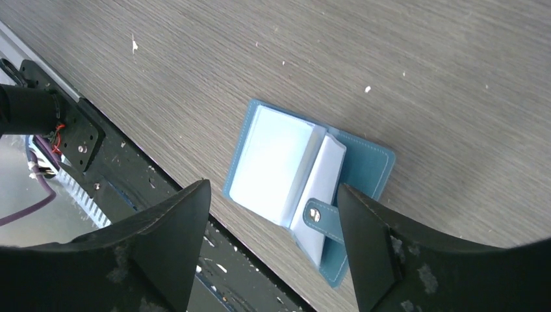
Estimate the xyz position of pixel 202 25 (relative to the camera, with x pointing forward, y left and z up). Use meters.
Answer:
(0.294, 0.079, 0.138)

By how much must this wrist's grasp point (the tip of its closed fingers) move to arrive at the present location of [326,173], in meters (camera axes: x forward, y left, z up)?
(0.083, -0.044, 0.003)

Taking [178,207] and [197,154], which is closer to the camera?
[178,207]

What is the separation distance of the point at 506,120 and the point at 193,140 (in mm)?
277

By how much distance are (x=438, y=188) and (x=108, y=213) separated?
379 mm

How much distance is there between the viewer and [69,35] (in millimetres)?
384

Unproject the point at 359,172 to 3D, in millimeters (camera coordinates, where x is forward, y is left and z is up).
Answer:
(223, -65, -12)

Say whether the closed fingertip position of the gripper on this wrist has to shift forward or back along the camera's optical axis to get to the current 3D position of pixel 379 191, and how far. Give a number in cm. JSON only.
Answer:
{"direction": "forward", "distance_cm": 7.0}

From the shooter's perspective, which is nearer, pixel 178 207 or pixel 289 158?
pixel 178 207

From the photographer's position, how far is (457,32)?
0.204m

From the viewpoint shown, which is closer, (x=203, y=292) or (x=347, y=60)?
(x=347, y=60)

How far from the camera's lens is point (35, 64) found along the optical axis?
412 mm

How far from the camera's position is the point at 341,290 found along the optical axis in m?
0.250

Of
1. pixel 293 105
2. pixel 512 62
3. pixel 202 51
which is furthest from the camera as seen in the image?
pixel 202 51

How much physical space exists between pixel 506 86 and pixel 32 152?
0.588 meters

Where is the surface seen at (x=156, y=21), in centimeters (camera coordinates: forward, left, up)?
(31.9, 13.9, 15.6)

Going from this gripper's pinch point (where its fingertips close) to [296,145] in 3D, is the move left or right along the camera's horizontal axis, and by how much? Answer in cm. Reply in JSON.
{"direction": "right", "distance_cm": 2.0}

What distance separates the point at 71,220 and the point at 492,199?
0.495 m

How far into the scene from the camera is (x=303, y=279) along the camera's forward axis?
265 mm

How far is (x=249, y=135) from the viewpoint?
26.6 centimetres

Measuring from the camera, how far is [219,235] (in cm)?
30.0

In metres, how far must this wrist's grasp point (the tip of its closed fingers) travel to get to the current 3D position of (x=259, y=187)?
0.114

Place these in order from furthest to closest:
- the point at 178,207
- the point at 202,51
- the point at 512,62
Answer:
1. the point at 202,51
2. the point at 512,62
3. the point at 178,207

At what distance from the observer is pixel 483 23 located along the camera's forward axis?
19.8cm

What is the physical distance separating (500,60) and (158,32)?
32.5 cm

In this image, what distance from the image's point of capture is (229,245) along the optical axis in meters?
0.295

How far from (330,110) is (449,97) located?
0.091 m
